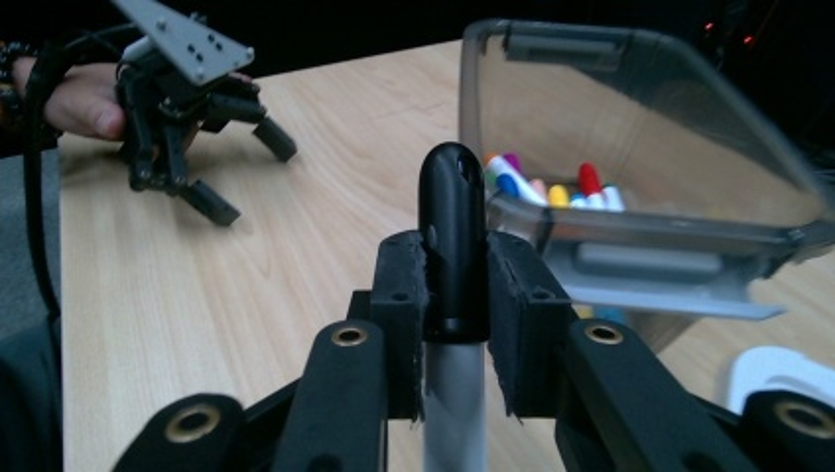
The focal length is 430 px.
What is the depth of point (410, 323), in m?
0.074
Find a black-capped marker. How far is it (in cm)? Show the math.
Location: (449, 236)
Edges: (424, 242), (485, 242)
Size in the image = 485 − 424 = 61 px
Actual size ≈ 1.5 cm
Depth = focal length × actual size / size in the image = 430 × 1.5 / 61 = 10.6 cm
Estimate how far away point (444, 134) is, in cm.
44.9
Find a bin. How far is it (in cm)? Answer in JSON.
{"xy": [633, 128], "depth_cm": 35.0}
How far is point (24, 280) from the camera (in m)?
1.102
